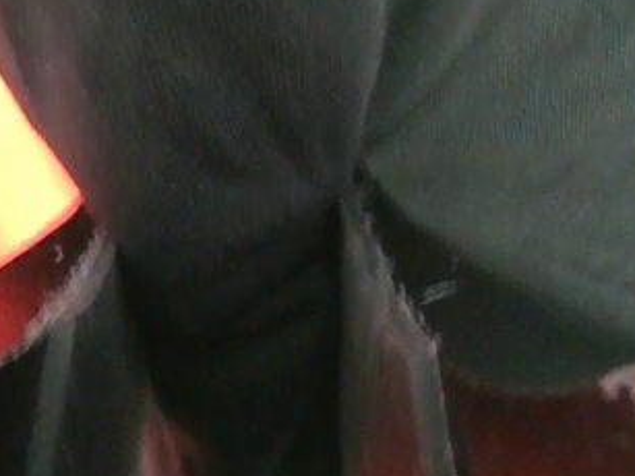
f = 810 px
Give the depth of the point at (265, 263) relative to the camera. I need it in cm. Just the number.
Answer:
12.2
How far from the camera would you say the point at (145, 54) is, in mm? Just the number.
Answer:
111
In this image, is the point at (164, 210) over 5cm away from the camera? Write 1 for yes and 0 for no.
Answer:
1
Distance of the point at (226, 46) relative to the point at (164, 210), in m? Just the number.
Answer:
0.026
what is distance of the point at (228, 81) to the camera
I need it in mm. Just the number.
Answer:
115
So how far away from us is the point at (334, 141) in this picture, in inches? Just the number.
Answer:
4.9
